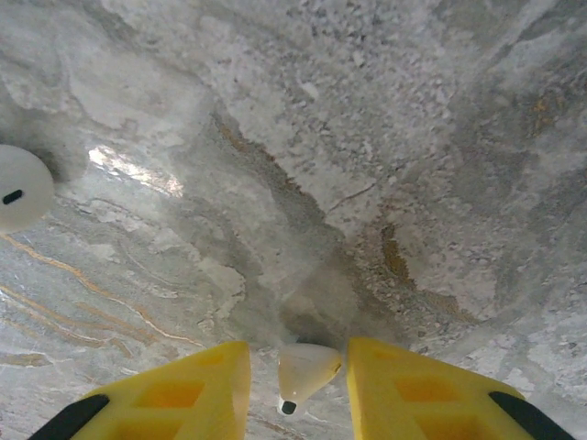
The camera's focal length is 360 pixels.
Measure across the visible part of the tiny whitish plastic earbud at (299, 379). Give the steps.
Real span ≈ 1.4 cm
Endpoints: (279, 379), (331, 379)
Apparent span = 331 - 279 = 52 px
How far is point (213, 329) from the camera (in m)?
0.095
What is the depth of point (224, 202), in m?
0.074
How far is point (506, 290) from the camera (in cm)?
8.5
